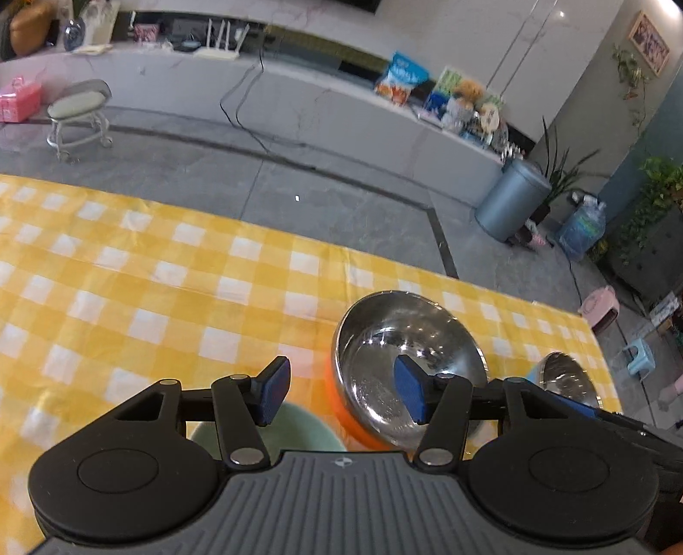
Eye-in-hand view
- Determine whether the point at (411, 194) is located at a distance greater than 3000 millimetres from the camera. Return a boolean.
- false
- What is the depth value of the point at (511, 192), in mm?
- 1383 millimetres
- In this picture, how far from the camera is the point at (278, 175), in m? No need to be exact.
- 1.17 metres
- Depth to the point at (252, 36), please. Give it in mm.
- 1175 millimetres
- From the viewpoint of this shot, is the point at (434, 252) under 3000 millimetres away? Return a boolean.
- true
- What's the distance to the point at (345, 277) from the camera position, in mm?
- 332 millimetres
